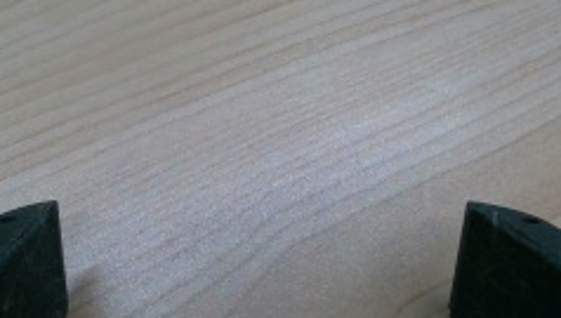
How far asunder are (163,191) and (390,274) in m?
0.052

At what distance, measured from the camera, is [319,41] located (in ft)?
0.476

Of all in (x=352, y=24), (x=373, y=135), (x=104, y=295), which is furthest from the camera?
(x=352, y=24)

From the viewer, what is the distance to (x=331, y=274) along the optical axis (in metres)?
0.108

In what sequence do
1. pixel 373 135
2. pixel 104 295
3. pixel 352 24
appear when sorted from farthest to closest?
pixel 352 24 > pixel 373 135 > pixel 104 295

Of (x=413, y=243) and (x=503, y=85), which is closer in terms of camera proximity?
(x=413, y=243)

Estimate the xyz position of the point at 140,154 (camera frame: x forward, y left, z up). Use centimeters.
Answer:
(11.9, 3.3, 0.1)

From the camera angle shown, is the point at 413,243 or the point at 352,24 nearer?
the point at 413,243

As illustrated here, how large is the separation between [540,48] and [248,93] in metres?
0.081

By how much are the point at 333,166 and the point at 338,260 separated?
0.078 feet

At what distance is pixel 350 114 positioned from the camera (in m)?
0.132

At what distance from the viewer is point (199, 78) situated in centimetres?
13.3

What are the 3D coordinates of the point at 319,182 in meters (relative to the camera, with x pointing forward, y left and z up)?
(0.120, -0.008, -0.006)

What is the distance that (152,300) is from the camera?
0.328 ft

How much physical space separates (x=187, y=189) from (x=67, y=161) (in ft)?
0.097

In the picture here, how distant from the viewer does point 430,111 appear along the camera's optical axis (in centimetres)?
13.5

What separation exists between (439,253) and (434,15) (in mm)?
74

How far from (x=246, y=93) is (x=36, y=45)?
0.193 feet

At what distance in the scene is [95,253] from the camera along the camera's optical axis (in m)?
0.104

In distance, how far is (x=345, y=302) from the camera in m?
0.105

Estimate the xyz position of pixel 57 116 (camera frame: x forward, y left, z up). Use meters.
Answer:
(0.122, 0.055, 0.011)

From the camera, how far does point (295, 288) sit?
106 millimetres

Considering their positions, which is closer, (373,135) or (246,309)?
(246,309)
